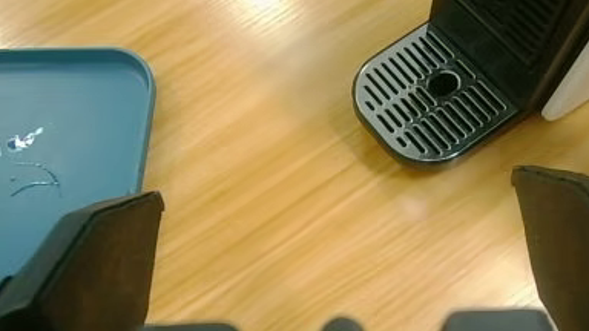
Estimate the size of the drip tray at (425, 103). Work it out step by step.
Actual size ≈ 8.2 cm
Edges: (377, 53), (472, 148)
Size in the image = √((472 - 377)² + (148 - 53)²) = 134 px
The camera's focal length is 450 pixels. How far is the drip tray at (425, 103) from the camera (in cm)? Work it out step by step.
Depth = focal length × actual size / size in the image = 450 × 8.2 / 134 = 27.5 cm
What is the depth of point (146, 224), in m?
0.109
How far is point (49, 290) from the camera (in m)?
0.075
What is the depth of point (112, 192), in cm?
28.4
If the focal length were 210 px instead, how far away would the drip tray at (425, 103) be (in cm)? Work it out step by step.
Depth = focal length × actual size / size in the image = 210 × 8.2 / 134 = 12.9 cm
